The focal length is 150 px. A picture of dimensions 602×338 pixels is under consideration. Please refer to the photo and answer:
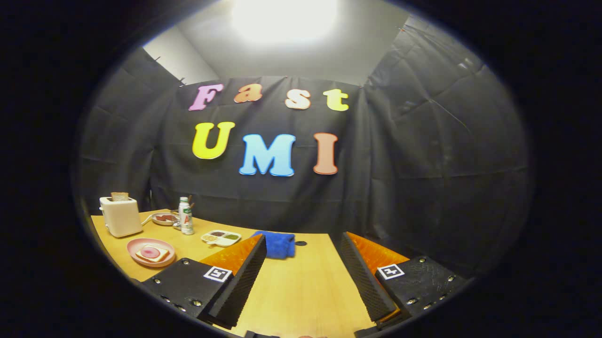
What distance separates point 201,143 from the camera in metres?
0.67

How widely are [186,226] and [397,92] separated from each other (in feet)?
3.31

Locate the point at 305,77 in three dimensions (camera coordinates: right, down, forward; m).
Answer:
(-0.002, -0.548, 0.609)

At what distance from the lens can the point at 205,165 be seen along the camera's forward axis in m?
0.66

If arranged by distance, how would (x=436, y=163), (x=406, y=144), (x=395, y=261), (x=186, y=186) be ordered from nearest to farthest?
(x=395, y=261), (x=436, y=163), (x=406, y=144), (x=186, y=186)

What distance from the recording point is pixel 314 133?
0.69 metres

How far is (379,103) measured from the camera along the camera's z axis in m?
0.53

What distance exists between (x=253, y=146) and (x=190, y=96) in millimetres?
643

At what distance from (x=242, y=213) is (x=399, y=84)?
0.95 meters

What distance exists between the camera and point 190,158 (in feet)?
2.13

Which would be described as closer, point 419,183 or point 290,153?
point 419,183

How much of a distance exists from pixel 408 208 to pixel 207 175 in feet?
3.02

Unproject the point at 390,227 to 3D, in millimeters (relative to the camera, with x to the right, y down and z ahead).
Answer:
(363, 259, 557)

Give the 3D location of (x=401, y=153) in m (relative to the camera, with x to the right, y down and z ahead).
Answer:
(0.383, -0.099, 0.529)

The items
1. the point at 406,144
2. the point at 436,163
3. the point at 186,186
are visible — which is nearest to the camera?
the point at 436,163

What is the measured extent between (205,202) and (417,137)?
1.00m

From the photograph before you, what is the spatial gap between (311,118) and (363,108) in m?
0.25

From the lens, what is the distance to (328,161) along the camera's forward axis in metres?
0.69

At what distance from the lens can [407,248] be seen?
0.47 m

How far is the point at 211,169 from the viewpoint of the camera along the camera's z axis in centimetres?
65.8

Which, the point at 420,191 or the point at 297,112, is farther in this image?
the point at 297,112

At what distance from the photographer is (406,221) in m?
0.50
